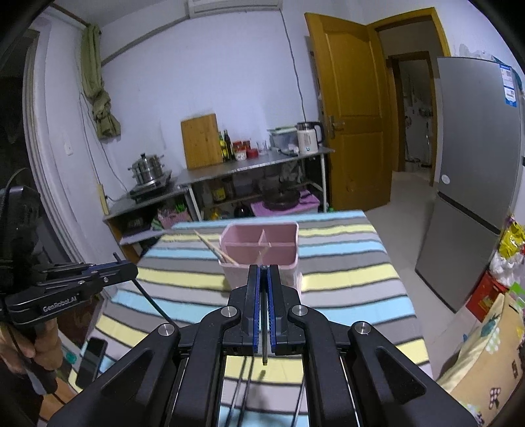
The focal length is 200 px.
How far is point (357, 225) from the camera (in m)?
0.580
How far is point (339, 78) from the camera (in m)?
1.259
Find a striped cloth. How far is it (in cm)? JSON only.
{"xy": [350, 280], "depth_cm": 39.4}
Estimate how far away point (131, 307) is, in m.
0.415
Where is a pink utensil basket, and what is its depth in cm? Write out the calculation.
Pixel: (250, 248)
Endpoints: (233, 258), (298, 257)
Size in pixels = √((298 − 233)² + (258 − 257)²) = 65 px
Physical size ≈ 13.0 cm
Depth = focal length × physical size ÷ size in pixels = 200 × 13.0 ÷ 65 = 40.0 cm
